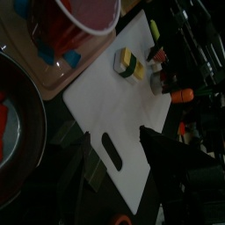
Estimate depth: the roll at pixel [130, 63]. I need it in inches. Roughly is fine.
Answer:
~12 inches
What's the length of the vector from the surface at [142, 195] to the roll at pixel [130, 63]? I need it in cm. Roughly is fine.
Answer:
~26 centimetres
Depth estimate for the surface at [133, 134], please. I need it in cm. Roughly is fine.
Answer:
~35 centimetres
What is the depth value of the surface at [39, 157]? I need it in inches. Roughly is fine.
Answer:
~6 inches
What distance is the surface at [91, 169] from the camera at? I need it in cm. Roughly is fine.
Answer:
~22 centimetres
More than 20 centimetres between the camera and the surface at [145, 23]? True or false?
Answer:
true
